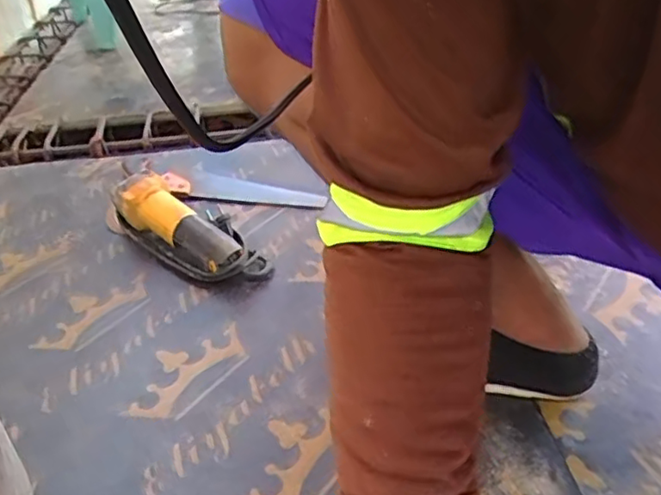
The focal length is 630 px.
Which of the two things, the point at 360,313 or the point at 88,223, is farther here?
the point at 88,223

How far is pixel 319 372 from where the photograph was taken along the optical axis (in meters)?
0.694

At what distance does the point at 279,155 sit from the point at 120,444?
62.5 cm

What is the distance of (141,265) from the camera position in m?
0.889

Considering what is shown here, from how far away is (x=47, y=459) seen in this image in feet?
2.070

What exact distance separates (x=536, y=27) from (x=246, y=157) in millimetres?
877

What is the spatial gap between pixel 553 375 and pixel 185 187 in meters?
0.660

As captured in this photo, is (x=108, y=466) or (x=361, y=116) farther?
(x=108, y=466)

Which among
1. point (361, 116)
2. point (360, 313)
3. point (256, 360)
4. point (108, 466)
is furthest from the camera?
point (256, 360)

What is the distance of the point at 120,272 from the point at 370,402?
24.64 inches

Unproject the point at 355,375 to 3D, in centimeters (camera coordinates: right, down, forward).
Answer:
(1.3, 7.0, 34.3)

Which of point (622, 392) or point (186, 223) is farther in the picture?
point (186, 223)

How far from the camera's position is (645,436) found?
2.036 ft

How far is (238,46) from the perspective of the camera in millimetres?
456

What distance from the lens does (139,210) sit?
3.008 ft

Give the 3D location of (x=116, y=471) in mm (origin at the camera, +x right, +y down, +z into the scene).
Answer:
(-211, 221, 613)

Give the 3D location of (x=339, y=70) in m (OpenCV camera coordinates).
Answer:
(0.004, -0.087, 0.309)

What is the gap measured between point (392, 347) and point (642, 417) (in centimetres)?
42.9

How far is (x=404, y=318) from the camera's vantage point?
33.9 centimetres

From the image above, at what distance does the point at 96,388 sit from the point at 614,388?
0.565m

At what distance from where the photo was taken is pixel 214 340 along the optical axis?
75.6 cm

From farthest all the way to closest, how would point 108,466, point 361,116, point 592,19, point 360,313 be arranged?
point 108,466 > point 360,313 > point 361,116 > point 592,19

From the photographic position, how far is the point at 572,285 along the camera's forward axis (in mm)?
808
